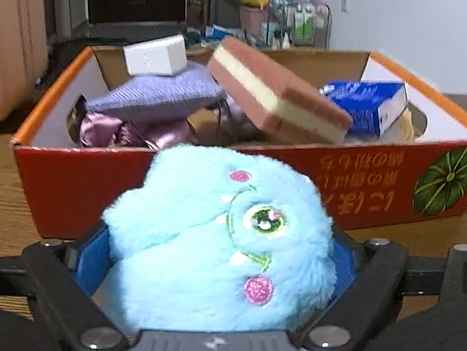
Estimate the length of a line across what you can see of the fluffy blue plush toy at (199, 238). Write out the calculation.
Actual span ≈ 7.4 cm
Edge pixels: (109, 240), (333, 236)
Apparent span = sqrt((333 - 109)^2 + (240 - 236)^2) = 224 px
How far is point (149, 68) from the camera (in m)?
0.267
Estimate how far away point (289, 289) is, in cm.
10.8
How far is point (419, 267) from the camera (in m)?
0.093
